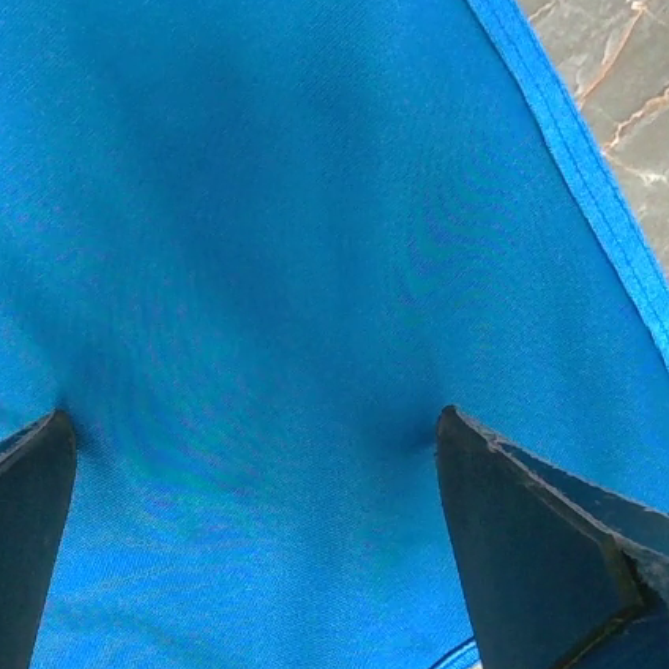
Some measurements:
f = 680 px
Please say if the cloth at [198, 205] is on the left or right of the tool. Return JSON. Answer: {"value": "left"}
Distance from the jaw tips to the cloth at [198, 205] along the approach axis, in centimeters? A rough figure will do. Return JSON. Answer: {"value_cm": 3}
